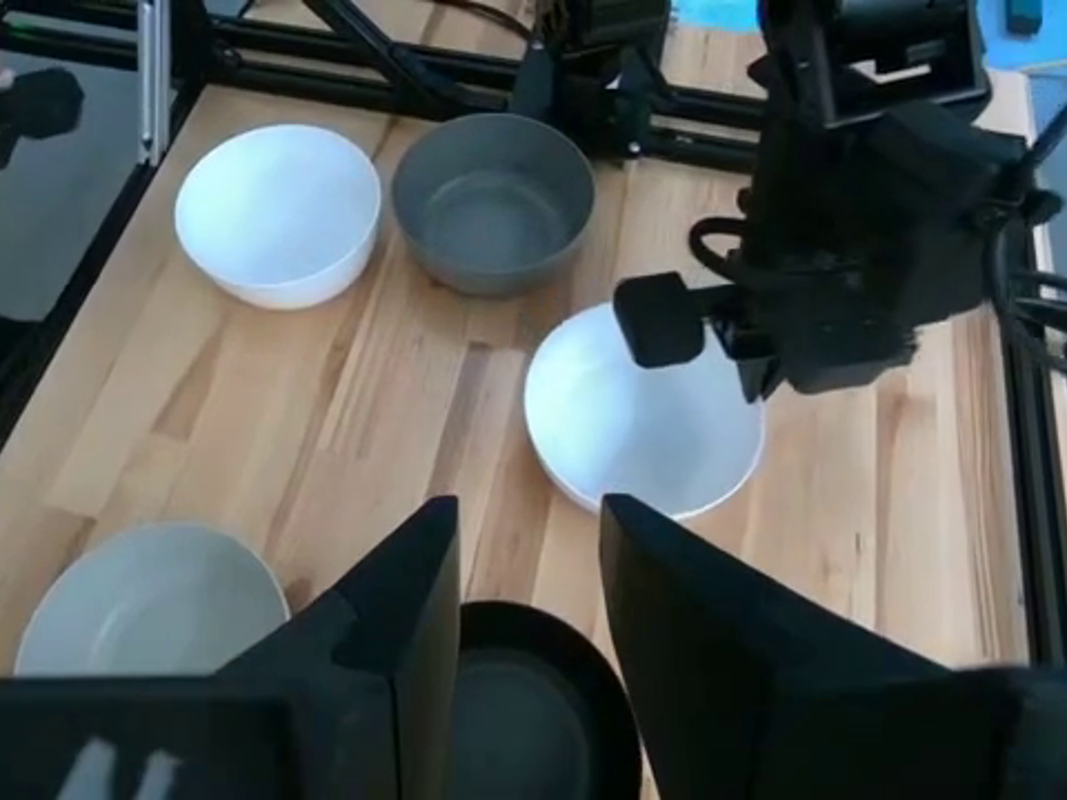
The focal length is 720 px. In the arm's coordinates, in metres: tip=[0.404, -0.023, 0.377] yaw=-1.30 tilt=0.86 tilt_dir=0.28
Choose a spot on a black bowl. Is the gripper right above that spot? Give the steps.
Black bowl: pixel (541, 718)
Spot straight below the gripper: (488, 722)
Gap right in the picture ≈ 0.031 m
Gap up in the picture ≈ 0.002 m
Picture right, in the arm's axes = (cos(yaw), sin(yaw)) = (cos(-1.30), sin(-1.30)) = (0.267, -0.964)
Picture up, in the arm's axes = (-sin(yaw), cos(yaw)) = (0.964, 0.267)
Move = gap right · picture right + gap up · picture up = 0.031 · (0.267, -0.964) + 0.002 · (0.964, 0.267) = (0.010, -0.029) m
Target = tip + move = (0.404, -0.023) + (0.010, -0.029) = (0.414, -0.052) m
Distance to move = √(0.010² + (-0.029)²) = 0.031 m
Lined up (within 0.02 m)? 0.031 ≥ 0.02, so no
